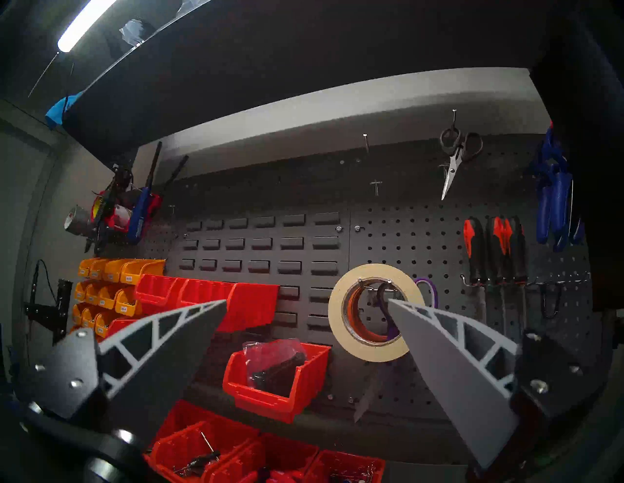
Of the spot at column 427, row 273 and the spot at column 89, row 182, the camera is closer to the spot at column 427, row 273.
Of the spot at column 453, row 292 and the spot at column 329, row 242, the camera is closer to the spot at column 453, row 292.
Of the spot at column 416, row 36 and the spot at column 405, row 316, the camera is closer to the spot at column 405, row 316.
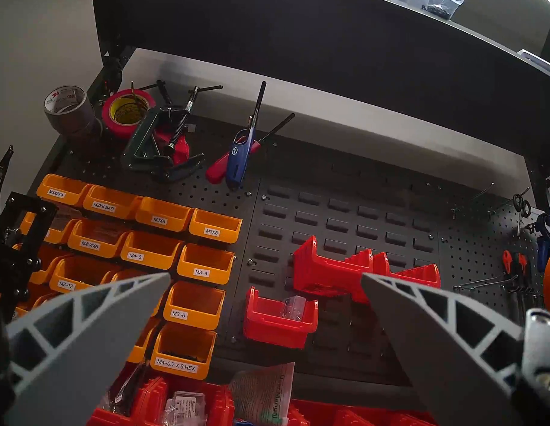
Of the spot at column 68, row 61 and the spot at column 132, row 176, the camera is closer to the spot at column 132, row 176.
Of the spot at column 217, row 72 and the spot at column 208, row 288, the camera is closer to the spot at column 208, row 288.
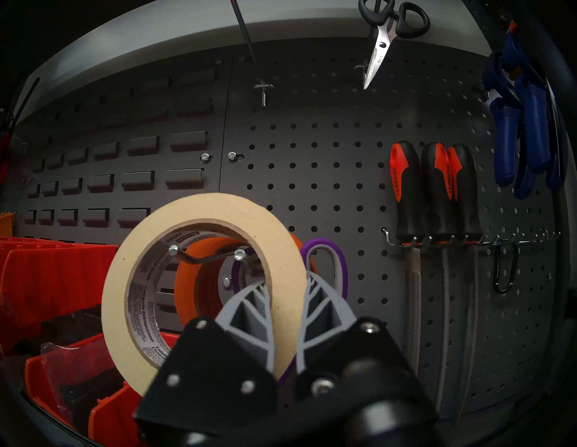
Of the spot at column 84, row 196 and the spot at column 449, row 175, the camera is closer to the spot at column 449, row 175.
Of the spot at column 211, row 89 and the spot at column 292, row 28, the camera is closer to the spot at column 211, row 89.
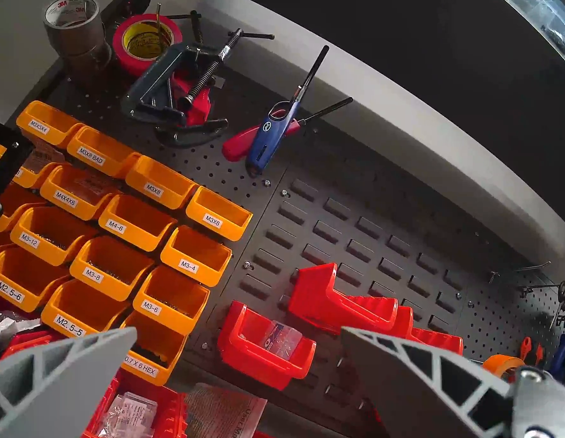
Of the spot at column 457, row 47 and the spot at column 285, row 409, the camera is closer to the spot at column 285, row 409.
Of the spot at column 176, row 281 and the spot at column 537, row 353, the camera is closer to the spot at column 176, row 281.
